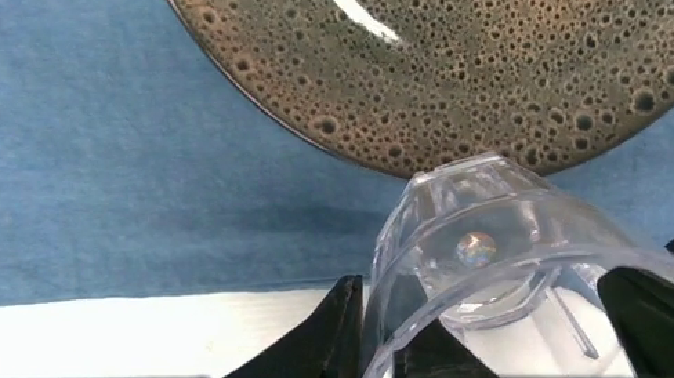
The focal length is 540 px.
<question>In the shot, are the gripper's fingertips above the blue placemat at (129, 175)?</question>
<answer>no</answer>
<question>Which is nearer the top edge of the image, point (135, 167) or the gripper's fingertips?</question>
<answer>point (135, 167)</answer>
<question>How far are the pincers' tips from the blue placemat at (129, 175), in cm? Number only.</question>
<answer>12.6</answer>
